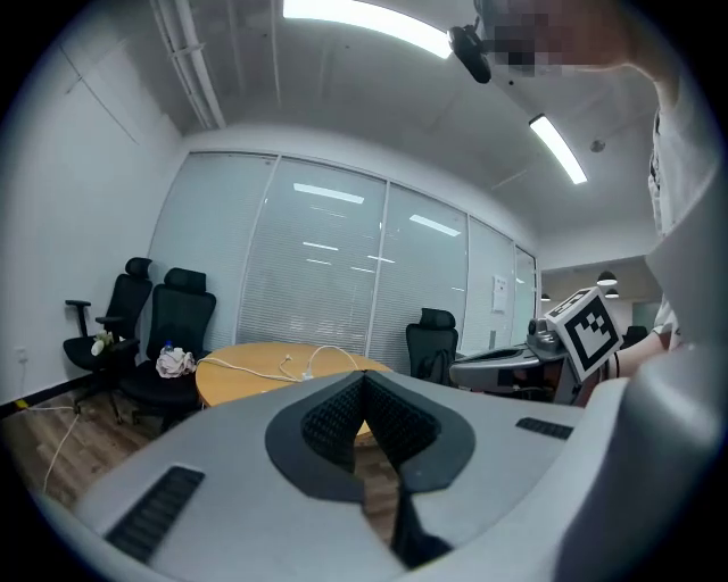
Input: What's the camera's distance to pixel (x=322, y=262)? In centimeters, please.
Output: Roughly 133.2 centimeters from the viewpoint.
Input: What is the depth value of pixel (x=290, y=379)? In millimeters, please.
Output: It's 620 millimeters away.
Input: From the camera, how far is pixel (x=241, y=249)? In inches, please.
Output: It's roughly 46.3 inches from the lens.
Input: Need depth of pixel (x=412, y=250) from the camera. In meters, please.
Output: Around 1.539 meters.
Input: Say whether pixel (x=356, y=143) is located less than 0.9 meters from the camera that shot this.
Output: No
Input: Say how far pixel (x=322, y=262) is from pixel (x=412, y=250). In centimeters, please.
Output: ~82.0 centimeters
